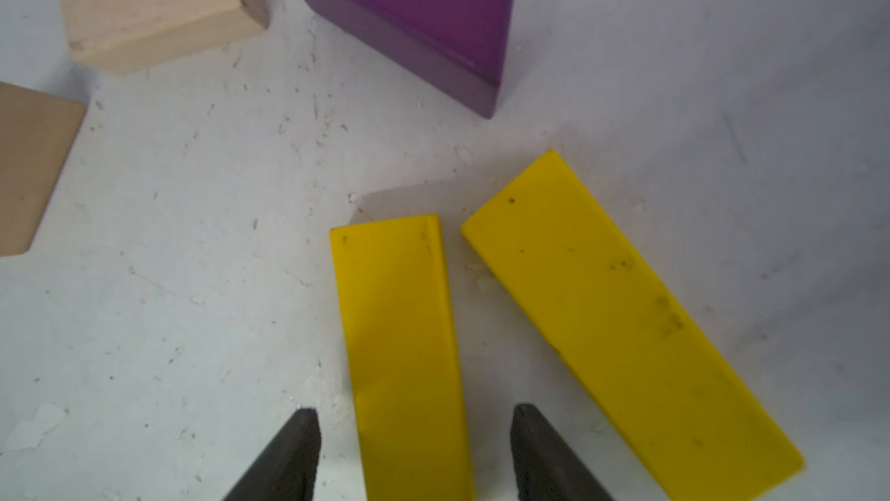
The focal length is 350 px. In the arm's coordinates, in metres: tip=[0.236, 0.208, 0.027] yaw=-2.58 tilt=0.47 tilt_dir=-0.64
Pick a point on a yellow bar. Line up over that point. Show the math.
Yellow bar: at (406, 355)
Where the gripper would land: (414, 427)
Error right in the image ≈ -0.003 m
Error up in the image ≈ 0.018 m
Image right, in the arm's axes = (cos(yaw), sin(yaw)) = (cos(-2.58), sin(-2.58)) = (-0.846, -0.533)
Image up, in the arm's axes = (-sin(yaw), cos(yaw)) = (0.533, -0.846)
Move = error right · image right + error up · image up = -0.003 · (-0.846, -0.533) + 0.018 · (0.533, -0.846) = (0.012, -0.014) m
Goal = tip + move = (0.236, 0.208) + (0.012, -0.014) = (0.248, 0.194) m
Distance to move = √(0.012² + (-0.014)²) = 0.018 m
Lined up to begin with (within 0.02 m)? 0.018 < 0.02, so yes
